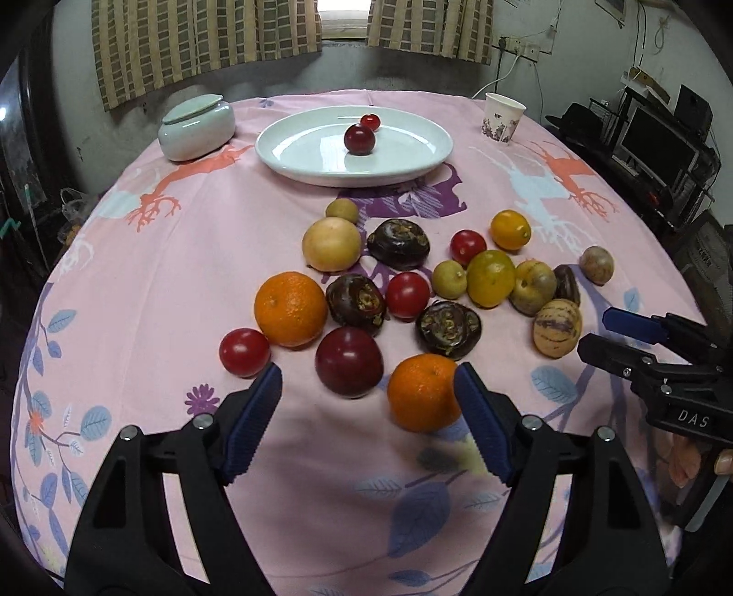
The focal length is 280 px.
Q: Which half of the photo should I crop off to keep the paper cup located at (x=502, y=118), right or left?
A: Left.
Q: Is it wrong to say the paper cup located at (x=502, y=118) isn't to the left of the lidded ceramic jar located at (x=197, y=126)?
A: No.
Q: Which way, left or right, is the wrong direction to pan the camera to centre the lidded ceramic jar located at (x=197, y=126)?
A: Right.
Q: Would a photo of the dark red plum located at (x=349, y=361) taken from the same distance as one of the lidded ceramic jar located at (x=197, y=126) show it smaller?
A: Yes.
